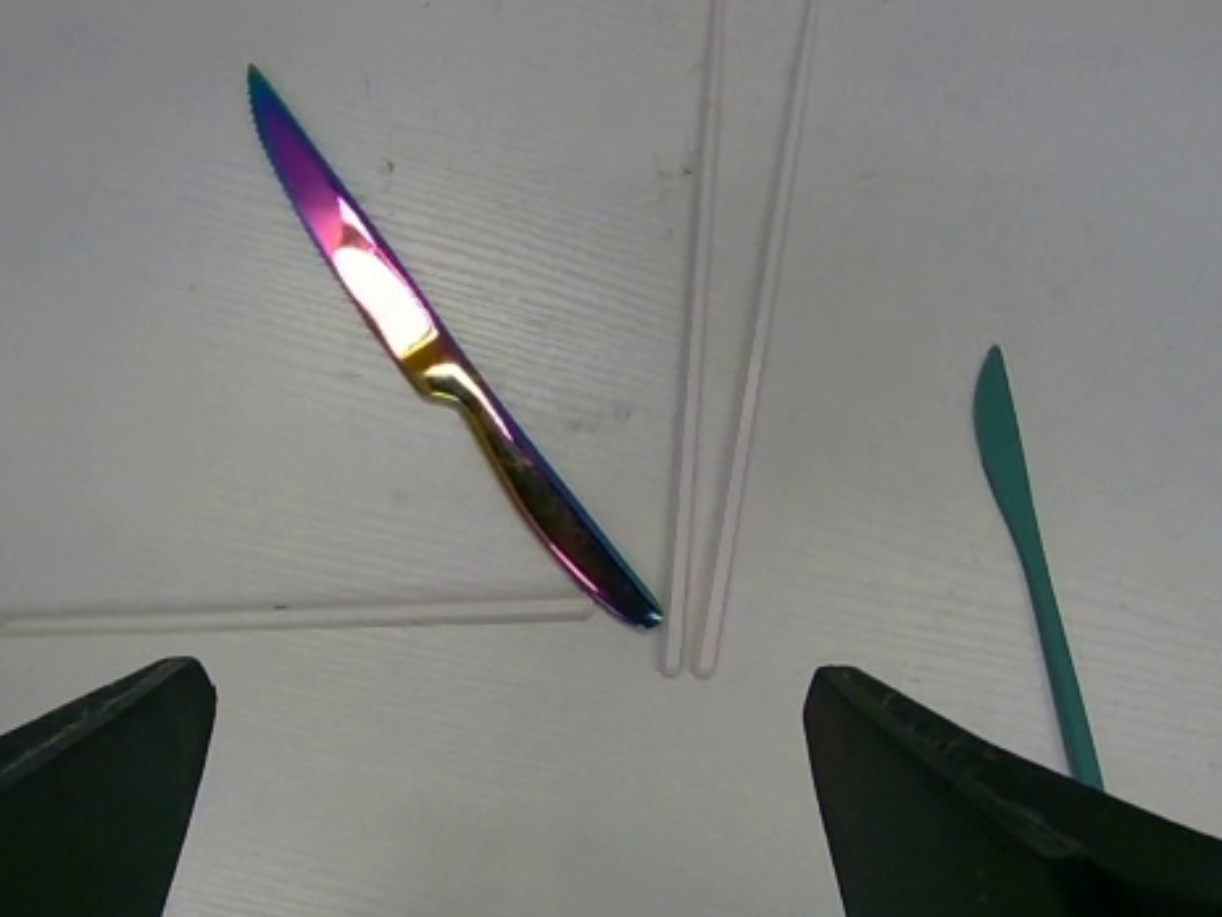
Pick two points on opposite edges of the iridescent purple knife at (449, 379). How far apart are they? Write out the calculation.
Actual size ≈ 20.0 cm
Edges: (253, 118), (634, 626)
Size in pixels = √((634 − 253)² + (626 − 118)²) = 635 px
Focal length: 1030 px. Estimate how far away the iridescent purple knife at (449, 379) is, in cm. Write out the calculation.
Depth = focal length × actual size ÷ size in pixels = 1030 × 20.0 ÷ 635 = 32.4 cm
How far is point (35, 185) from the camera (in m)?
0.319
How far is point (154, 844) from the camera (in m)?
0.129
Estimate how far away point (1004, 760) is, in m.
0.103
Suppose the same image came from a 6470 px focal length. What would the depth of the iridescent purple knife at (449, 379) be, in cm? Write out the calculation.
Depth = focal length × actual size ÷ size in pixels = 6470 × 20.0 ÷ 635 = 203.8 cm
